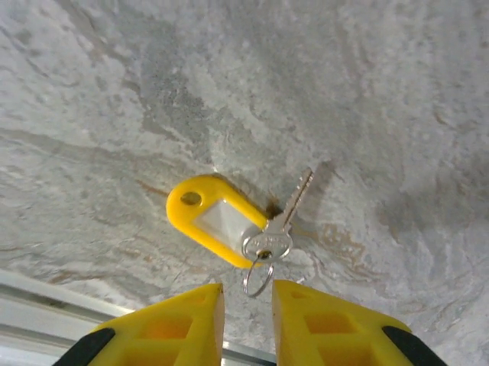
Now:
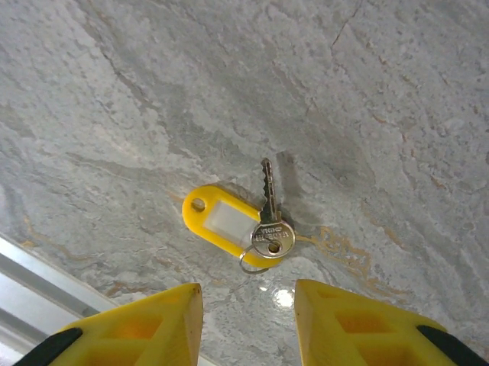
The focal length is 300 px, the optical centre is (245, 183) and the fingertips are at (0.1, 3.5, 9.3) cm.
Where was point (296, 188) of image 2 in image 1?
[313, 186]
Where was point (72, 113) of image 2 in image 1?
out of view
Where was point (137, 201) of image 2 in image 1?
[90, 189]
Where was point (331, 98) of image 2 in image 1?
[397, 84]
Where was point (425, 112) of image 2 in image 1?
out of view
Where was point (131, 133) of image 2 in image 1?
[76, 96]
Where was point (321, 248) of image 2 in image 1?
[319, 242]
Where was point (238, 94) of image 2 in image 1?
[269, 56]
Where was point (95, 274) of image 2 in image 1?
[31, 264]
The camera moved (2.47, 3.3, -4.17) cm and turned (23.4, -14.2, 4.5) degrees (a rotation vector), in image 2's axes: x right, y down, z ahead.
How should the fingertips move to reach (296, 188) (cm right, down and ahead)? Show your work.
Same point in image 1: (313, 186)
Lens distortion: small
Without the rotation = (313, 186) rotated by (-23.4, 14.2, -4.5) degrees = (415, 314)
Parallax in y = 314 − 188 = 126 px
Pixels from centre = 314 − 183 = 131 px
Depth = (focal length × move down − pixels from centre × move ahead) / parallax = (300 × 3.3 − 131 × (-4.17)) / 126 = (990 − (-546.27)) / 126 = 1536.27 / 126 = 12.2 cm
Right of the camera = (x − centre x) × depth / focal length = (296 − 245) × 12.2 / 300 = 2.1 cm
Down from the camera = (y − centre y) × depth / focal length = (188 − 183) × 12.2 / 300 = 0.2 cm
Offset = (right, down, depth) − fingertips = (2.1, 0.2, 12.2) − (0.1, 3.5, 9.3) = (2.0, -3.3, 2.9) cm
Would closing now pinch that exact spot? no
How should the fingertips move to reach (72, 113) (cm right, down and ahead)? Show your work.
Same point in image 1: out of view, so can't triangulate
Estimated depth ≈ 12.1 cm
Right of the camera = (x − centre x) × depth / focal length = (72 − 245) × 12.1 / 300 = -7.0 cm
Down from the camera = (y − centre y) × depth / focal length = (113 − 183) × 12.1 / 300 = -2.8 cm
Offset = (right, down, depth) − fingertips = (-7.0, -2.8, 12.1) − (0.1, 3.5, 9.3) = (-7.1, -6.3, 2.8) cm
Would closing now pinch that exact spot? no
